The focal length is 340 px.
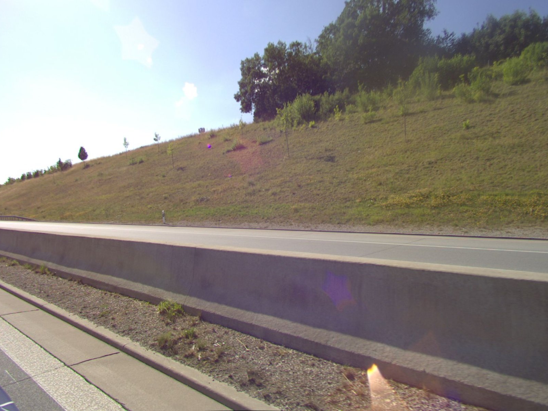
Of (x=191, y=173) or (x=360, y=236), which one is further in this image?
(x=191, y=173)

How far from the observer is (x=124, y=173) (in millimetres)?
61431

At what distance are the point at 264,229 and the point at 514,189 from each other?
12.5 metres

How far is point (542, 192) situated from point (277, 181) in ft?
57.1

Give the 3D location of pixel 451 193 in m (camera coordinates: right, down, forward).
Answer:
(9.13, -0.60, 18.42)

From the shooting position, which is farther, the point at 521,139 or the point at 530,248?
the point at 521,139

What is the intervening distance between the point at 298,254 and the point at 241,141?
148 feet

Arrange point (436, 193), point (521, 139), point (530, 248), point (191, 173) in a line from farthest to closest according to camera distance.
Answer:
point (191, 173)
point (521, 139)
point (436, 193)
point (530, 248)

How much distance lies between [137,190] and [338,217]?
33032 mm

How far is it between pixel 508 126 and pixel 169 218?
2652cm

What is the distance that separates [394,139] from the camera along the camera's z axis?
29284mm

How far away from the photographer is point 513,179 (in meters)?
17.8

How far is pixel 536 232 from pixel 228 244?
1143 centimetres

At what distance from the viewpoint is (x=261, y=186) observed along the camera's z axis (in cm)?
2922

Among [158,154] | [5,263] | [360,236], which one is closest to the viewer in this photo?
[5,263]

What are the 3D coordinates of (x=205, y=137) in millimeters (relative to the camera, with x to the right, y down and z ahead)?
(-13821, -13239, 68073)

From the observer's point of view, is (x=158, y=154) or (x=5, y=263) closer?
(x=5, y=263)

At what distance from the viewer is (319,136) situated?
38893 mm

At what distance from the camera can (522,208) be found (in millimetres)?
15601

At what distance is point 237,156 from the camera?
145 ft

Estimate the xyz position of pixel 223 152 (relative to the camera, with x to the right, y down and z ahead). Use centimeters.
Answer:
(-718, -722, 4774)

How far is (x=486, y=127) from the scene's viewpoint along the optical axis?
2524 cm

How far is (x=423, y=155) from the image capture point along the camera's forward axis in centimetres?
2433
